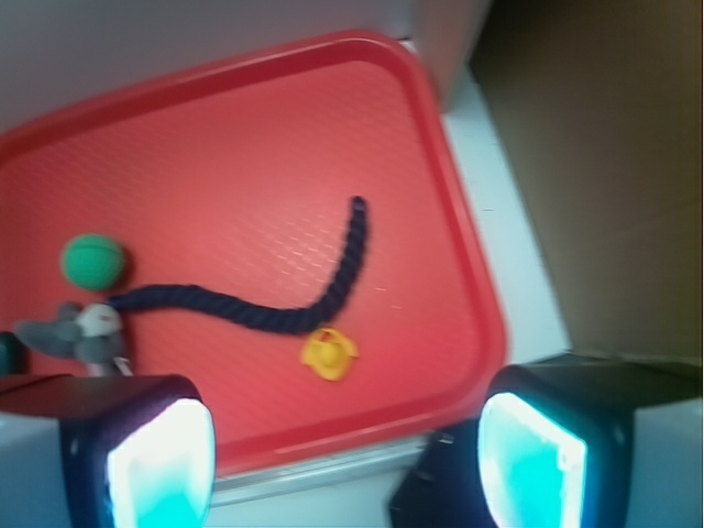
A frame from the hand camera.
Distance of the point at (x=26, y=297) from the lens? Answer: 28.4 cm.
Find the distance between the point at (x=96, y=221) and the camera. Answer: 28.9 cm.
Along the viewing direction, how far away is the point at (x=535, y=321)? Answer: 26.7 cm.
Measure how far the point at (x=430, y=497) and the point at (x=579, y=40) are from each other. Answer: 29.3 cm.
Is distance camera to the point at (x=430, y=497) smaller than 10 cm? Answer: No.
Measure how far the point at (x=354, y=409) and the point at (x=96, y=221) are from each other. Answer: 25.4 cm.
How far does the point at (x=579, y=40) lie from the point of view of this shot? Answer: 18.7 cm.
